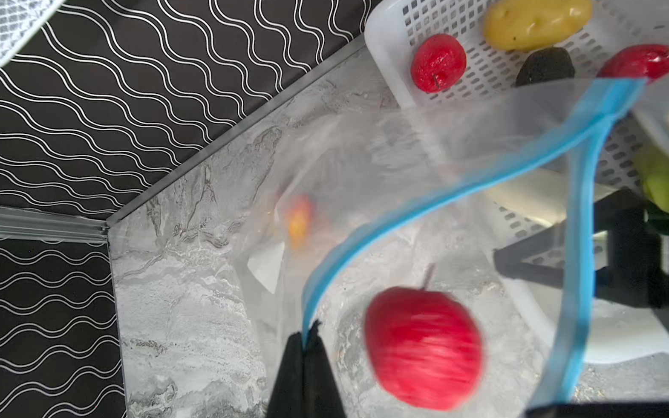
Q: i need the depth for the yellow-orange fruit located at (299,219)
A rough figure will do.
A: I'd estimate 16 inches.
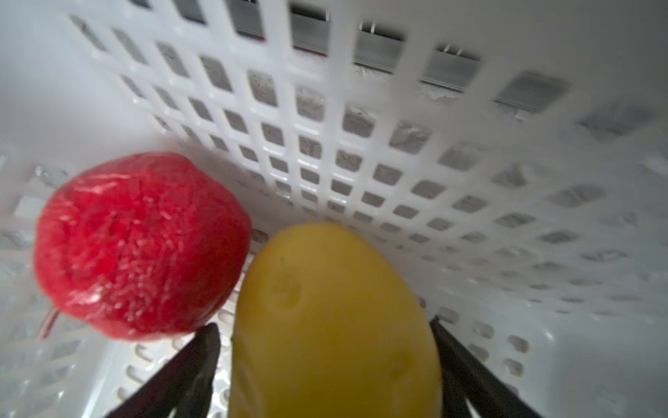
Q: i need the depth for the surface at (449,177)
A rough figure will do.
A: I'd estimate 2 inches.
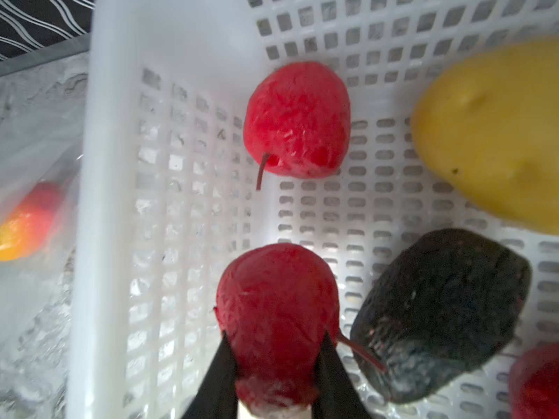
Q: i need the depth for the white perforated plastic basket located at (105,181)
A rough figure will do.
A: I'd estimate 3 inches.
